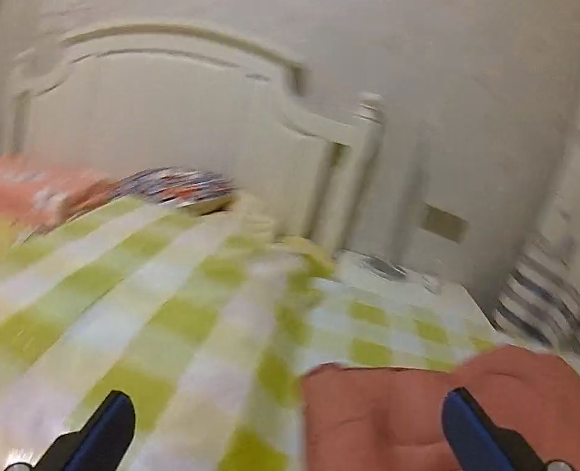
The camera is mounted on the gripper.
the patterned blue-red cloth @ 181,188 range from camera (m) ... 0.99
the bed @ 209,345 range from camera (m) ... 0.34
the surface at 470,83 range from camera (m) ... 1.13
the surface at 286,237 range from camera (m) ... 1.25
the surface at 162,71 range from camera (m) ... 1.20
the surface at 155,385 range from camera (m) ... 0.27
